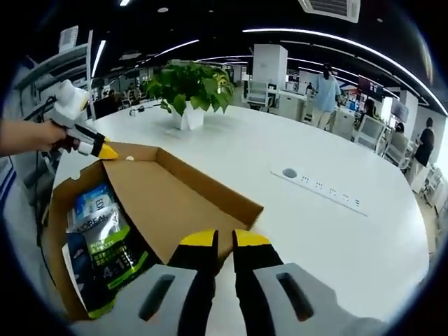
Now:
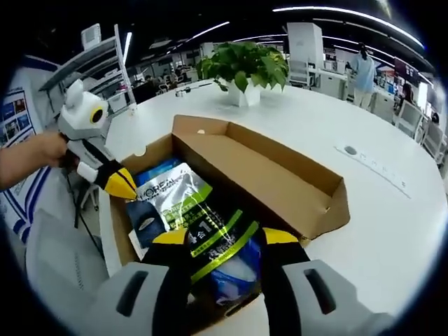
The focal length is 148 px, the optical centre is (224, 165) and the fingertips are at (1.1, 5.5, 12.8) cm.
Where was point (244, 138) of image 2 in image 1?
[169, 165]
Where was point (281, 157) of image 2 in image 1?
[201, 186]
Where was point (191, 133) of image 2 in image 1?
[119, 160]
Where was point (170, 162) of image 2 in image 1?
[102, 186]
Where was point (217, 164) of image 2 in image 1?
[124, 199]
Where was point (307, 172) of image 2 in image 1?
[227, 203]
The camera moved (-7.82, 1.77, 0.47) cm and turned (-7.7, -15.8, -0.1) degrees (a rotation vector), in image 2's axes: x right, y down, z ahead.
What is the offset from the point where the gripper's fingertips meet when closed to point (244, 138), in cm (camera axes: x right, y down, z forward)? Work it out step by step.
Same point in image 1: (169, 165)
Lens distortion: too large to triangulate
Estimated depth ≈ 33.5 cm
Right of the camera ≈ 4.6 cm
Down from the camera ≈ -6.3 cm
From the fingertips = (right, down, depth) − fingertips = (4.6, -6.3, 33.5) − (1.1, 5.5, 12.8) = (3.5, -11.8, 20.7) cm
Is that point where the fingertips would close? no
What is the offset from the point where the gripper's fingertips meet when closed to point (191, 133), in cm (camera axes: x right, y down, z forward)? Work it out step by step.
Same point in image 1: (119, 160)
Lens distortion: too large to triangulate
Estimated depth ≈ 31.7 cm
Right of the camera ≈ -7.4 cm
Down from the camera ≈ -7.1 cm
From the fingertips = (right, down, depth) − fingertips = (-7.4, -7.1, 31.7) − (1.1, 5.5, 12.8) = (-8.5, -12.6, 18.9) cm
Is that point where the fingertips would close? no
